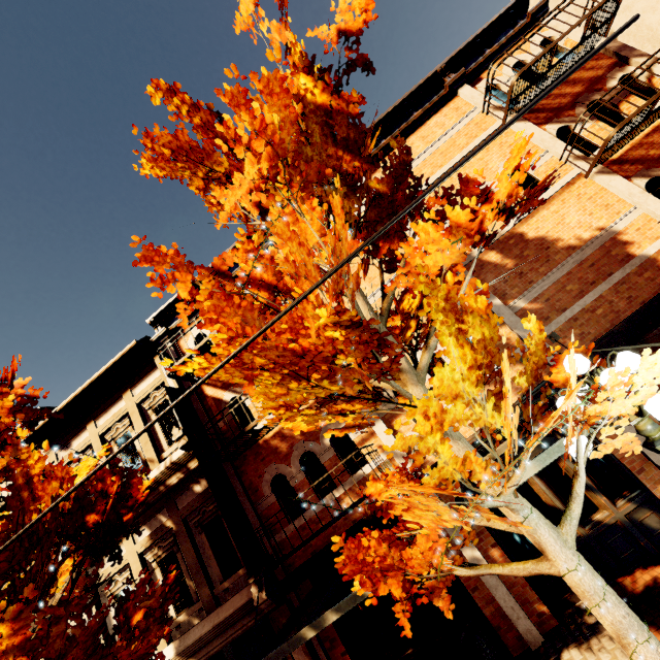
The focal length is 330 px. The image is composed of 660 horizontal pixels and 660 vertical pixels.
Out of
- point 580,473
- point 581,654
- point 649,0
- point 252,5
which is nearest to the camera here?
point 580,473

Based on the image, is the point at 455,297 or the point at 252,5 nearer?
the point at 455,297

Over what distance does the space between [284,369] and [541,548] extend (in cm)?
335

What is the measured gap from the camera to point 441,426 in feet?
10.9

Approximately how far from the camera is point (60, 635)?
4.55 m

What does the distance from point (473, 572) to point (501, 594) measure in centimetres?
417

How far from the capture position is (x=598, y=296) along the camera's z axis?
24.3 feet

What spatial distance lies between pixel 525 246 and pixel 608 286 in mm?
1929

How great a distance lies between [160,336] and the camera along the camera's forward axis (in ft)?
35.1

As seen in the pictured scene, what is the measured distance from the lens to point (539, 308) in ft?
25.3

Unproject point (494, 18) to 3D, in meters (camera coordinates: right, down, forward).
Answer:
(4.88, -9.25, 9.78)

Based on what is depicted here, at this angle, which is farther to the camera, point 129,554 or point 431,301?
point 129,554

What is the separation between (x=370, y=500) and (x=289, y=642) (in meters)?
2.29

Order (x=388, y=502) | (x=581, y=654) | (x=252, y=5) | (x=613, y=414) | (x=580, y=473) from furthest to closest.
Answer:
(x=581, y=654) > (x=388, y=502) > (x=252, y=5) > (x=580, y=473) > (x=613, y=414)

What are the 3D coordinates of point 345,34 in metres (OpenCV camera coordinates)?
(0.23, -4.34, 4.84)

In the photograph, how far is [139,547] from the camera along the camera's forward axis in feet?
29.3

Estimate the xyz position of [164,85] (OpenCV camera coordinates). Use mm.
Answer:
(-2304, -3409, 4594)

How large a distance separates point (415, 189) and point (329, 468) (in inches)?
260

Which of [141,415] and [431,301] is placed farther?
[141,415]

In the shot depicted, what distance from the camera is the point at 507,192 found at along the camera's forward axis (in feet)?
12.1

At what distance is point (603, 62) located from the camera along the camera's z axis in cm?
880

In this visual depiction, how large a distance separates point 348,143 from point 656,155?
8225mm

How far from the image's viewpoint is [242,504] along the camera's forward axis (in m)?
8.49
